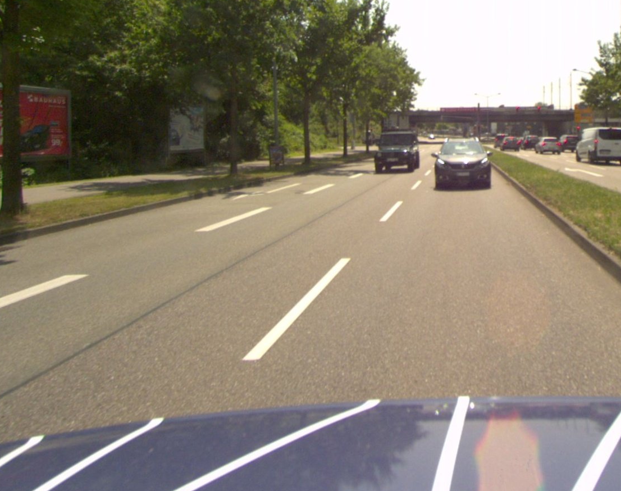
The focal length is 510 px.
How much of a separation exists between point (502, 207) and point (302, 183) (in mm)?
10551

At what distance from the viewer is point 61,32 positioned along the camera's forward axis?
12.9 meters

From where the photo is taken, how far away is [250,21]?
19788mm

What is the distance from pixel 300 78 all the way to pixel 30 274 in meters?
25.9

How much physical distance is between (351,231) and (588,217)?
4215 mm

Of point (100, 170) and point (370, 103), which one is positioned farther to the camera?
point (370, 103)

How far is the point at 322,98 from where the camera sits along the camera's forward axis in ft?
116

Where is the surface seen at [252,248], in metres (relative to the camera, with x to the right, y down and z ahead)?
(-0.80, 0.00, 8.91)

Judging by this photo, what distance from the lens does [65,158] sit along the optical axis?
24.3 meters

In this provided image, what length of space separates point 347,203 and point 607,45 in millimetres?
43154

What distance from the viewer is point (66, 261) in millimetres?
9189

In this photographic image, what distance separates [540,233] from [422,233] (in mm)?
2042

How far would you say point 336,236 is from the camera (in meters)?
9.31

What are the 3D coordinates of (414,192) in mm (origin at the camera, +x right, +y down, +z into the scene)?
(3130, -1513, 15328)

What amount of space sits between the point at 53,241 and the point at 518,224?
28.0 ft

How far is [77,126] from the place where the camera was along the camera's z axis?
28647 mm

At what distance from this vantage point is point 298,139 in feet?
171

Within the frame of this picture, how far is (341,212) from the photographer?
1209 cm

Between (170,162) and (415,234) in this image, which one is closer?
(415,234)

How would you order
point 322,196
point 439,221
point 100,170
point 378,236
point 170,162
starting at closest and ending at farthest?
point 378,236, point 439,221, point 322,196, point 100,170, point 170,162

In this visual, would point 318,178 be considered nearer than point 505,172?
No

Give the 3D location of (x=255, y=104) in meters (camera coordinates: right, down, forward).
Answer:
(-3.96, -10.81, 40.92)

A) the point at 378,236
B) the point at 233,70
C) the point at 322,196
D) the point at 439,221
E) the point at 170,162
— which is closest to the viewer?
the point at 378,236
